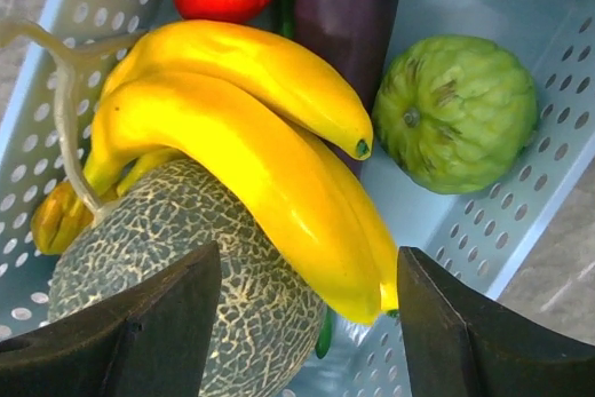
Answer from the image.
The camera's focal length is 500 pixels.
Versus the netted melon, is the green vegetable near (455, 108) further right or further left in the image? right
Image-space vertical direction of the netted melon relative to the green vegetable: up or down? down
Does a forward move of 0.03m take the gripper's fingertips past the green vegetable? no
